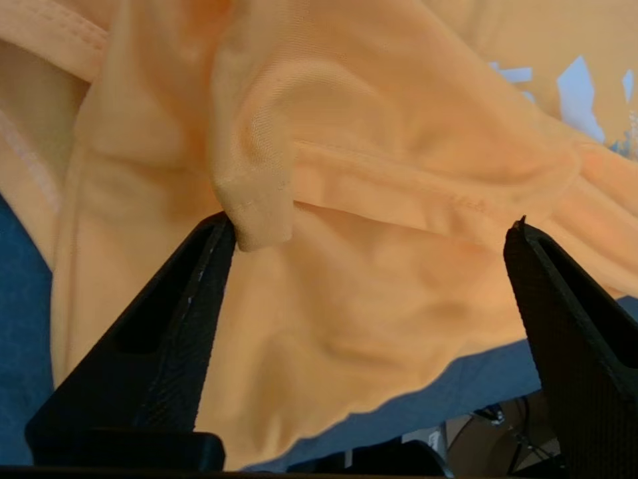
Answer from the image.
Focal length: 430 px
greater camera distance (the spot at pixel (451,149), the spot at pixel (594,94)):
The spot at pixel (594,94).
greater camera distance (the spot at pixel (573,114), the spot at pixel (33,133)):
The spot at pixel (573,114).
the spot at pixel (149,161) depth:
4.9 inches.
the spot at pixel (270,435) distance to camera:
6.5 inches.
